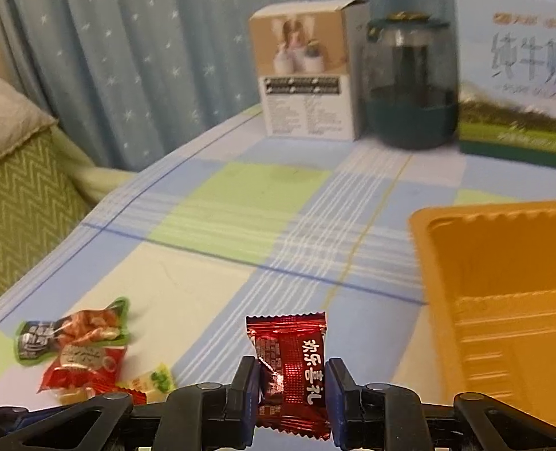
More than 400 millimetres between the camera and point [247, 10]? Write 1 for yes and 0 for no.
1

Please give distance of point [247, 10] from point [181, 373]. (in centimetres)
72.3

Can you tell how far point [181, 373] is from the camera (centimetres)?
29.1

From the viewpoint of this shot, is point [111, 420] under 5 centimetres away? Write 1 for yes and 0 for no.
0

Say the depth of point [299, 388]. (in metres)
0.132

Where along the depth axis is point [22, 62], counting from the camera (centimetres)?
115.9

